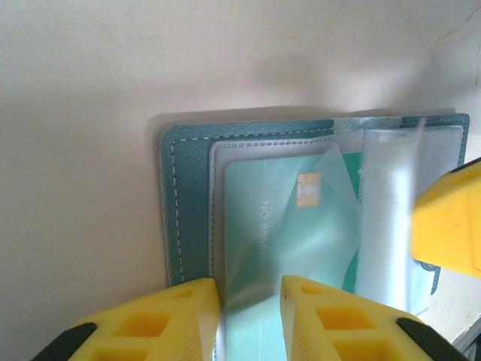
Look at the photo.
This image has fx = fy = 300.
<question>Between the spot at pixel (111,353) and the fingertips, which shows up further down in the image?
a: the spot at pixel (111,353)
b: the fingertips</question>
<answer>a</answer>
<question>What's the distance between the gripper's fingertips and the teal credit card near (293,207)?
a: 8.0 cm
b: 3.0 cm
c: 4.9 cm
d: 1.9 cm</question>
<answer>b</answer>
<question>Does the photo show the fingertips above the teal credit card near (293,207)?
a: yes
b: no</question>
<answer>b</answer>
